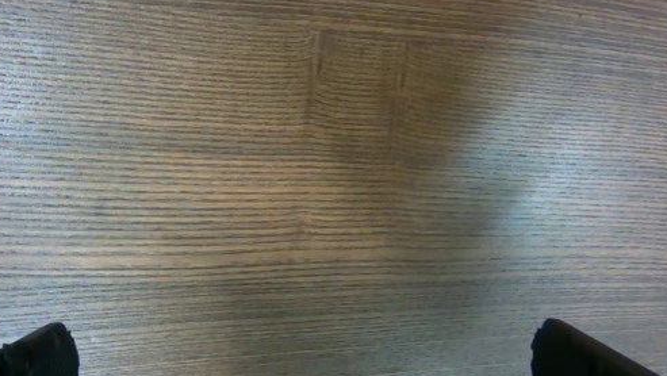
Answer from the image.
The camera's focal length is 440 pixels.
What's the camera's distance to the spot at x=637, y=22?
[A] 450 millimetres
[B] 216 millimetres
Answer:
[B]
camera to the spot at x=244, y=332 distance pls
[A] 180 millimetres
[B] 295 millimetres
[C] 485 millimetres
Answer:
[A]
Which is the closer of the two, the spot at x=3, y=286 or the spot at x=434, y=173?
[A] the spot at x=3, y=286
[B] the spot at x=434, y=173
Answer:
[A]
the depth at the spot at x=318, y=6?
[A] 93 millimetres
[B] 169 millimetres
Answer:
[B]
